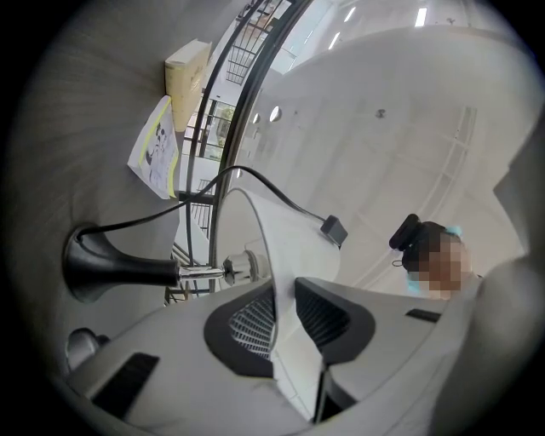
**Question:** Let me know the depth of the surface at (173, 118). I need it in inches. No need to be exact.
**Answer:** 9

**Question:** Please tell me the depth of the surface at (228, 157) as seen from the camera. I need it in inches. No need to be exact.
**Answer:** 27

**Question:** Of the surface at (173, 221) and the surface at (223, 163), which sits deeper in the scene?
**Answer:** surface at (223, 163)

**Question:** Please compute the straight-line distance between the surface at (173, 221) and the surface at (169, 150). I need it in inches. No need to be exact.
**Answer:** 15

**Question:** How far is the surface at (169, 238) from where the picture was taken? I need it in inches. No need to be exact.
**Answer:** 19

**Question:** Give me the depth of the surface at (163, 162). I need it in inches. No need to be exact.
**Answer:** 11

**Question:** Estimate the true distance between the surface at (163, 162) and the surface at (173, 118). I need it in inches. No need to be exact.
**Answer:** 5

